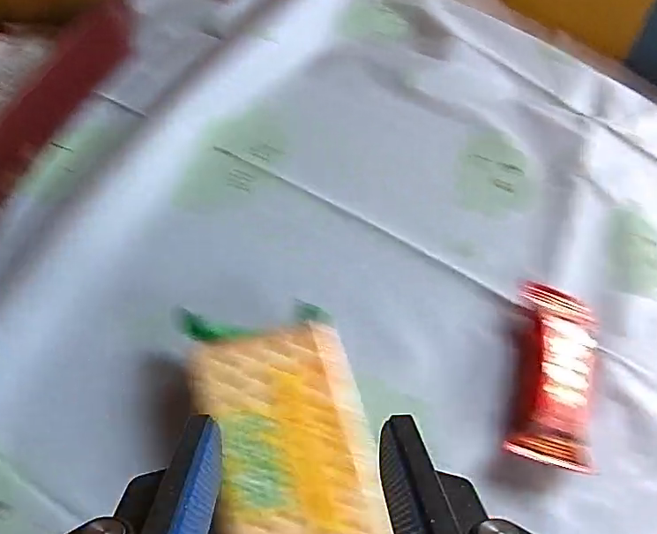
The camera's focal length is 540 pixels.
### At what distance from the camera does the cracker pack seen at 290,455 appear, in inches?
6.4 inches

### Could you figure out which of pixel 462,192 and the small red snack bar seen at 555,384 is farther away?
Pixel 462,192

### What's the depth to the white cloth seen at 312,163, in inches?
10.0 inches

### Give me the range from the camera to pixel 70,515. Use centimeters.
15.3 centimeters

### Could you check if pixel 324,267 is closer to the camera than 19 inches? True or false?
True

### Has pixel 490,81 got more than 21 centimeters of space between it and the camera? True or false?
True

